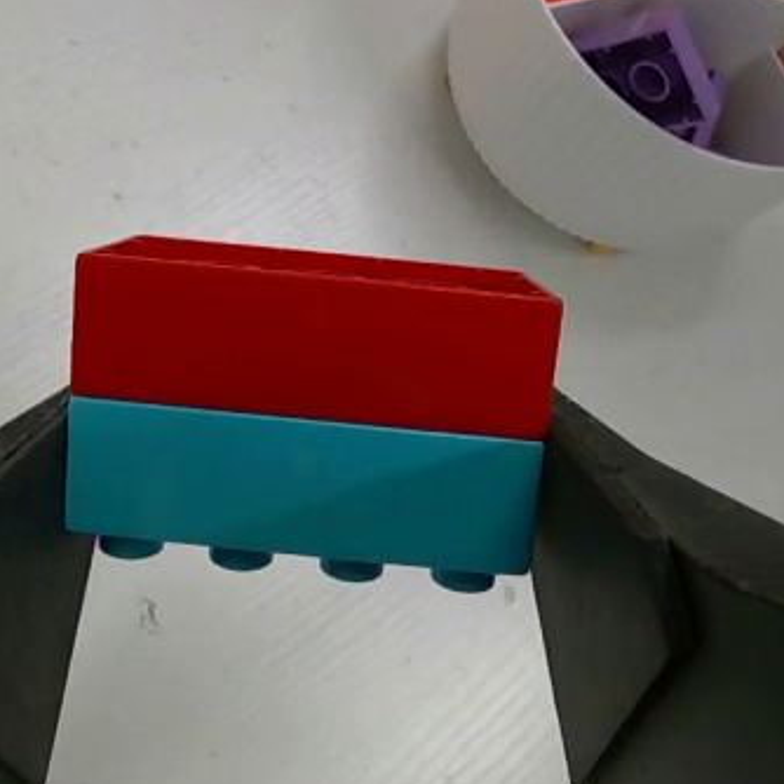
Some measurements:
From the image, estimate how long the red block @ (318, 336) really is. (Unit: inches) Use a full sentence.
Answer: The longest visible dimension of the red block @ (318, 336) is 2.5 inches.
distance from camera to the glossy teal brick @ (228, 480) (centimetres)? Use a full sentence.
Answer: In this image, the depth of the glossy teal brick @ (228, 480) is roughly 12.3 centimetres.
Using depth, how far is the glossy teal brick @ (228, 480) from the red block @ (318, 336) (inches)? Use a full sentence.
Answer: The 3D distance between the glossy teal brick @ (228, 480) and the red block @ (318, 336) comes to 0.9 inches.
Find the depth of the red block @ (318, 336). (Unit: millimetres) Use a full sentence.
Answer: From where the picture was taken, the red block @ (318, 336) is about 121 millimetres away.
